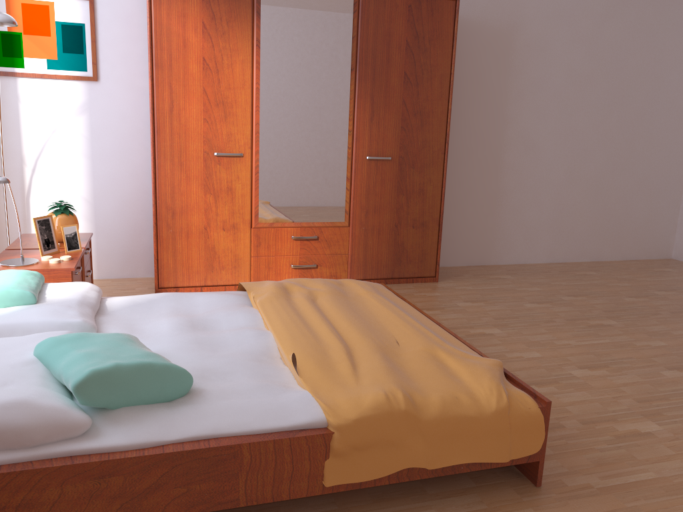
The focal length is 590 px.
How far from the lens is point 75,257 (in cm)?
290

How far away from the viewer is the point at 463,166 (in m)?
4.78

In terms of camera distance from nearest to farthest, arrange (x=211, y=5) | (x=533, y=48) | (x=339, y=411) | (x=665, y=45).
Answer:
(x=339, y=411) → (x=211, y=5) → (x=533, y=48) → (x=665, y=45)

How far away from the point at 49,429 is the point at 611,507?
161cm

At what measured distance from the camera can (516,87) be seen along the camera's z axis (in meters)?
4.78

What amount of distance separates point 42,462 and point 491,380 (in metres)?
1.28

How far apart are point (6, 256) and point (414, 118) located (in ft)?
8.62

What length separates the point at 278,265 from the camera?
158 inches

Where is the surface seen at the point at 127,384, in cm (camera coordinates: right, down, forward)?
(-58, 35, 161)

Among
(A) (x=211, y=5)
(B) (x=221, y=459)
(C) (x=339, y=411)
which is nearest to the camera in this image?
(B) (x=221, y=459)

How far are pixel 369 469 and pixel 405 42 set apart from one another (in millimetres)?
3070

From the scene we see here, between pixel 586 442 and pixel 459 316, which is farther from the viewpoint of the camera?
pixel 459 316

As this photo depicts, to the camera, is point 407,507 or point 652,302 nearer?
point 407,507

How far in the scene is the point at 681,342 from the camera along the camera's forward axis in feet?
10.9

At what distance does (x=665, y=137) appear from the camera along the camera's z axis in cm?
533

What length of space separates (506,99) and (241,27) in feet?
7.44

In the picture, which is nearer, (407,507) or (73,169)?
(407,507)

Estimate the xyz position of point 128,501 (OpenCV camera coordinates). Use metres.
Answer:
(-0.54, 0.62, 1.49)

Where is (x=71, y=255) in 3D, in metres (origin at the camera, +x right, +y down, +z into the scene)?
(-1.34, 0.00, 2.92)

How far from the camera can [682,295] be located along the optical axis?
4310mm

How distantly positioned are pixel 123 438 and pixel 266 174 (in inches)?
100

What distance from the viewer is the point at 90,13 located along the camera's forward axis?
12.3 ft

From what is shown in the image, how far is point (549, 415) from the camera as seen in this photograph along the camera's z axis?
1838 millimetres
